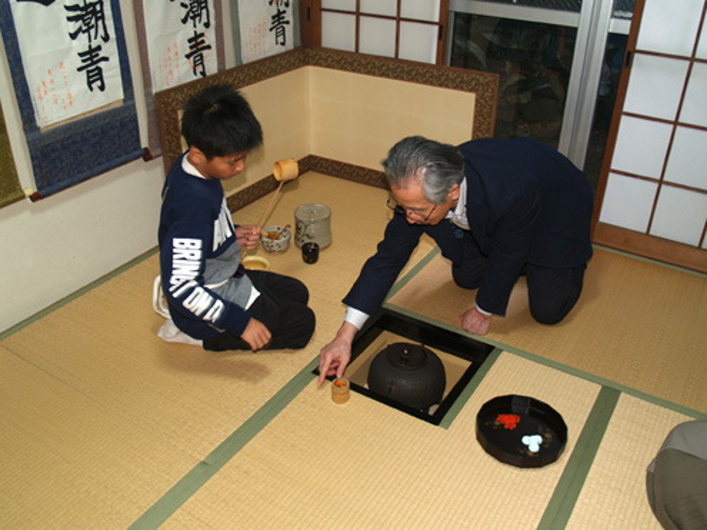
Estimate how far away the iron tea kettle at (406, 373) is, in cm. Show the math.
Endpoints: (369, 364), (445, 389)
True size ≈ 28.8 cm
Size in pixels = sqrt((445 - 369)^2 + (389 - 364)^2) = 80 px
Focal length ≈ 660 px
Depth = focal length * true size / size in pixels = 660 * 28.8 / 80 = 237.6 cm
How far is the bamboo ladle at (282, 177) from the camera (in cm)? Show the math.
Endpoints: (279, 160), (261, 230)
True size ≈ 36.8 cm
Size in pixels = sqrt((279 - 261)^2 + (230 - 160)^2) = 72 px
Depth = focal length * true size / size in pixels = 660 * 36.8 / 72 = 337.3 cm
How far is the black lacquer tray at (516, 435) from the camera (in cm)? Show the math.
Endpoints: (475, 431), (568, 431)
True size ≈ 31.1 cm
Size in pixels = 568 - 475 = 93 px
Depth = focal length * true size / size in pixels = 660 * 31.1 / 93 = 220.7 cm
